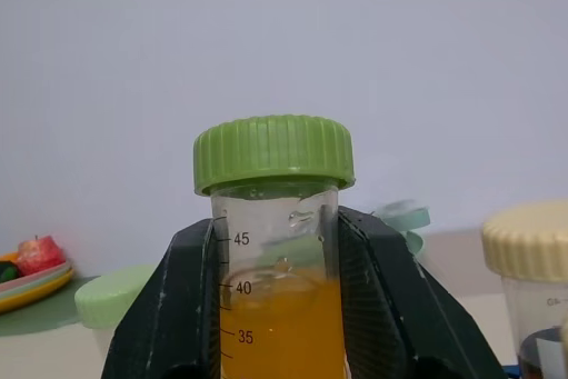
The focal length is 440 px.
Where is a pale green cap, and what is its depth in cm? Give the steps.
Location: (268, 146)
Endpoints: (194, 157), (352, 149)
Apparent size = sqrt((352 - 194)^2 + (157 - 149)^2) = 158 px
True size ≈ 3.3 cm
Depth = focal length * true size / apparent size = 440 * 3.3 / 158 = 9.2 cm
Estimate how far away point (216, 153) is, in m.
0.09
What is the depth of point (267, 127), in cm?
8.5
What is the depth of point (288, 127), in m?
0.09
